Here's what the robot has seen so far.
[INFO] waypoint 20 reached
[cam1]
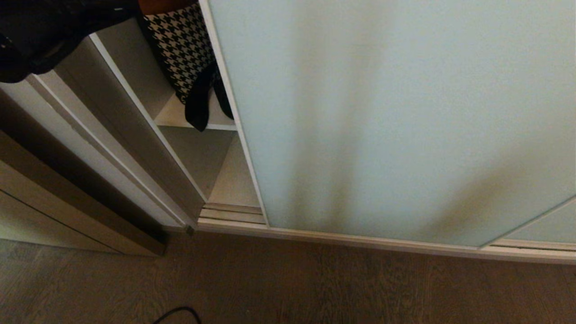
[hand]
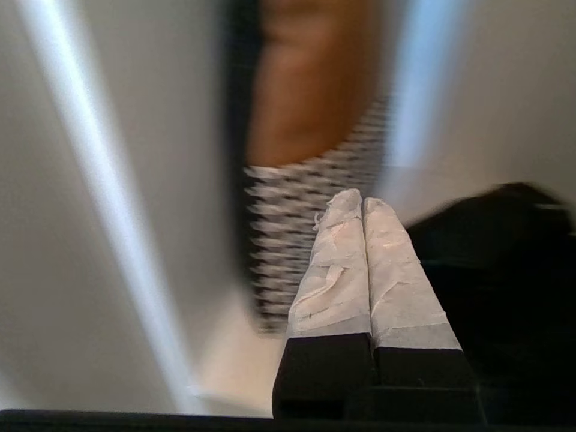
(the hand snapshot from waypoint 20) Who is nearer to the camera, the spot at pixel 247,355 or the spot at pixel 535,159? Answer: the spot at pixel 247,355
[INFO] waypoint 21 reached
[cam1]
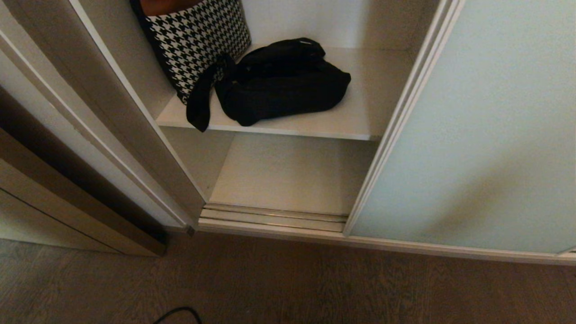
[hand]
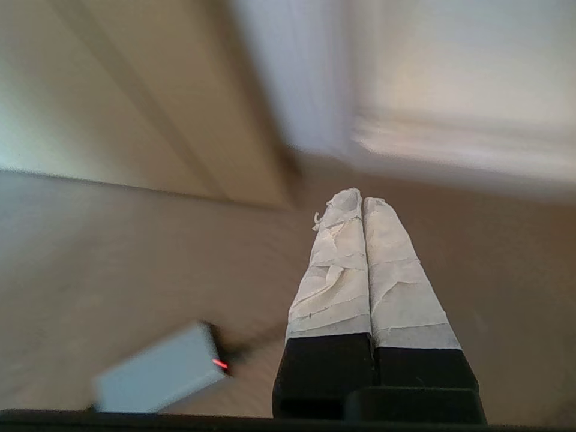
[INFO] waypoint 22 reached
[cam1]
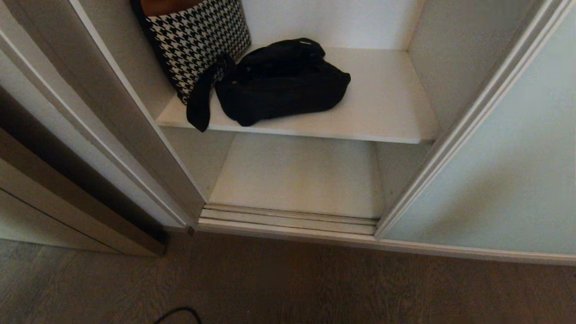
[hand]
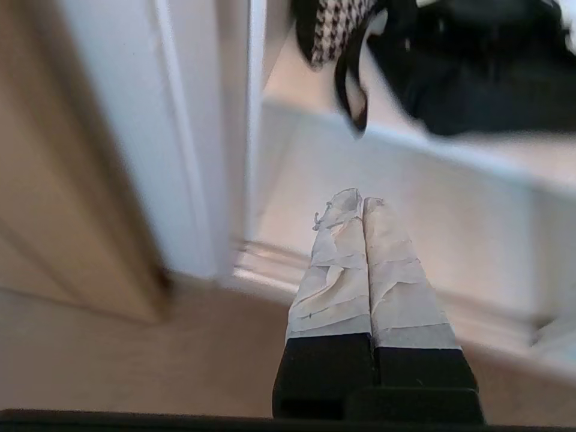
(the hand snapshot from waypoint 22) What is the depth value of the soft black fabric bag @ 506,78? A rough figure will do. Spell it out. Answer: four hundred forty-seven millimetres
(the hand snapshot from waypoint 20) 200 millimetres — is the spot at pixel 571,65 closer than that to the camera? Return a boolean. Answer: false
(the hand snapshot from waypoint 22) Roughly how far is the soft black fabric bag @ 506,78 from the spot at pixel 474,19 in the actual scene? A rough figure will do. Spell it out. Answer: one hundred fifty-six millimetres
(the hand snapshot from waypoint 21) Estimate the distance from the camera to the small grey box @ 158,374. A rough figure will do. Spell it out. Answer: six hundred ninety millimetres
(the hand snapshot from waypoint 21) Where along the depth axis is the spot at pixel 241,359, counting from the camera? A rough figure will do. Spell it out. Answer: seven hundred seventeen millimetres
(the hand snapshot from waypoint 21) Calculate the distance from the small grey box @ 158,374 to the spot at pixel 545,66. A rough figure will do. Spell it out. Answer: nine hundred fifty-one millimetres
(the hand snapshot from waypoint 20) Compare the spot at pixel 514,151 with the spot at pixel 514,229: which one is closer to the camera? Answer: the spot at pixel 514,229
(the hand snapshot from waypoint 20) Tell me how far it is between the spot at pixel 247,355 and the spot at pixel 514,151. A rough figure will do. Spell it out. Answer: five hundred twenty-five millimetres
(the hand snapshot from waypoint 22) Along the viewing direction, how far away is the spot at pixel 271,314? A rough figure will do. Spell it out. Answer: nine hundred twenty-nine millimetres
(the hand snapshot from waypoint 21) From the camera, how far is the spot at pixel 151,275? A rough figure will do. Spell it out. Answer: eight hundred thirty-four millimetres
